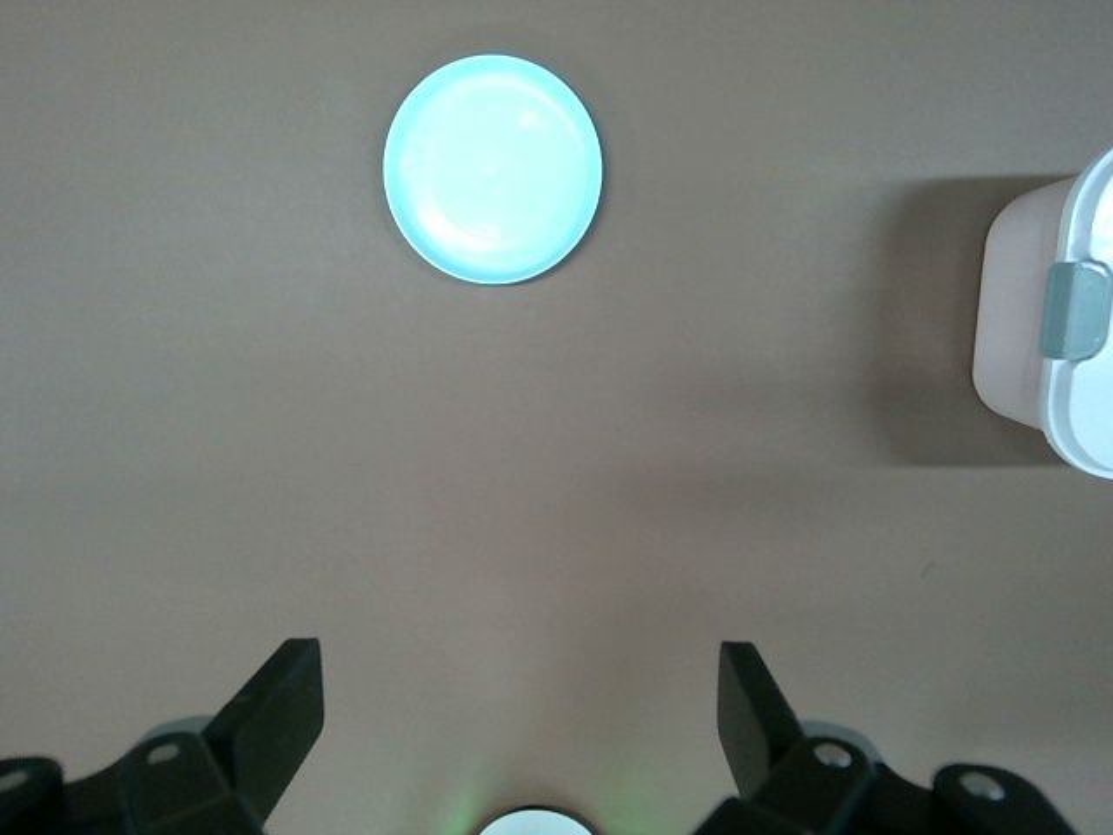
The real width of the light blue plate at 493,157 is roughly 183 millimeters.
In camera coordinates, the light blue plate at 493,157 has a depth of 574 millimeters.
